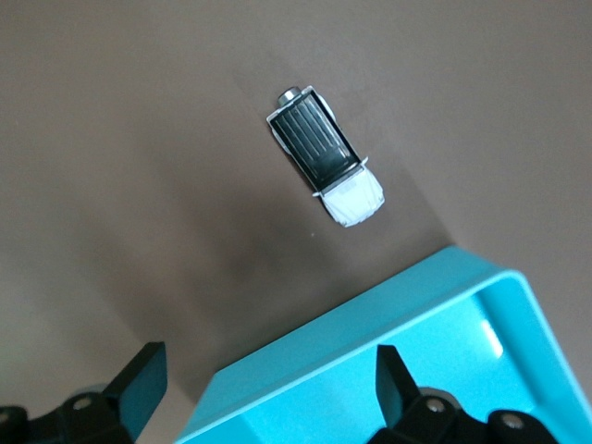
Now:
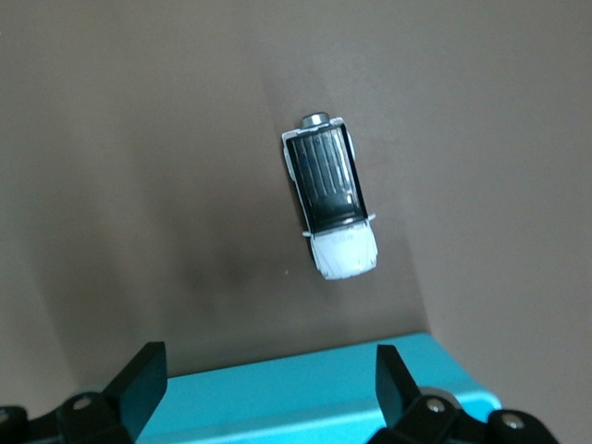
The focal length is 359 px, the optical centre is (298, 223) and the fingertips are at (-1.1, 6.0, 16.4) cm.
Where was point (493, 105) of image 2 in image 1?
[439, 21]
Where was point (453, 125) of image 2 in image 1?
[411, 53]
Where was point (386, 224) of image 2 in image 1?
[382, 162]
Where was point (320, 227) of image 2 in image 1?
[324, 184]
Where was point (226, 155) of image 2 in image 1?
[227, 154]
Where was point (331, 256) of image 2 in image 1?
[343, 206]
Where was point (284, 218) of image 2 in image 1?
[293, 188]
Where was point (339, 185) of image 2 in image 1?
[327, 143]
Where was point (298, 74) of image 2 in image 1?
[261, 63]
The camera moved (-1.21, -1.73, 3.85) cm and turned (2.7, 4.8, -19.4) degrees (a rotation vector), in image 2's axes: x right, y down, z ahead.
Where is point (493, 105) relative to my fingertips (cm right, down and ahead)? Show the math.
In image 1: (439, 21)
Lens distortion: small
Corrected for the turn = (439, 21) rotated by (-2.7, -4.8, 19.4) degrees = (456, 99)
Parallax in x = 456 − 493 = -37 px
Pixels from centre = 456 − 298 = 158 px
Depth = (focal length × move right − pixels from centre × move ahead) / parallax = (359 × (-1.21) − 158 × 3.85) / (-37) = (-434.39 − 608.3) / (-37) = -1042.69 / (-37) = 28.2 cm
Right of the camera ≈ 15.6 cm
Down from the camera ≈ -9.3 cm
Offset = (right, down, depth) − fingertips = (15.6, -9.3, 28.2) − (-1.1, 6.0, 16.4) = (16.7, -15.3, 11.8) cm
If I closed now, would that point be between the fingertips? no
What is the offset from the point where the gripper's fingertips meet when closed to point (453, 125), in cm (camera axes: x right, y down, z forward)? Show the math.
In image 1: (411, 53)
Lens distortion: small
Corrected for the turn = (411, 53) rotated by (-2.7, -4.8, 19.4) degrees = (422, 117)
Parallax in x = 422 − 453 = -31 px
Pixels from centre = 422 − 298 = 124 px
Depth = (focal length × move right − pixels from centre × move ahead) / parallax = (359 × (-1.21) − 124 × 3.85) / (-31) = (-434.39 − 477.4) / (-31) = -911.79 / (-31) = 29.4 cm
Right of the camera = (x − centre x) × depth / focal length = (453 − 298) × 29.4 / 359 = 12.7 cm
Down from the camera = (y − centre y) × depth / focal length = (125 − 223) × 29.4 / 359 = -8.0 cm
Offset = (right, down, depth) − fingertips = (12.7, -8.0, 29.4) − (-1.1, 6.0, 16.4) = (13.8, -14.0, 13.0) cm
If I closed now, would that point be between the fingertips? no
